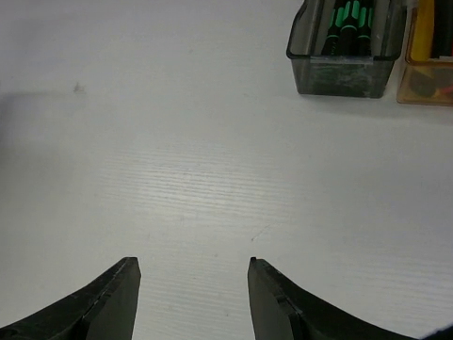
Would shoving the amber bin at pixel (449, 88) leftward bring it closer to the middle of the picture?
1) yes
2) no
1

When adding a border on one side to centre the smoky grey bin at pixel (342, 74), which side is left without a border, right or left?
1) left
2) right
1

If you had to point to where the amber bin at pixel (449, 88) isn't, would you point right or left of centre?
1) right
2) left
2

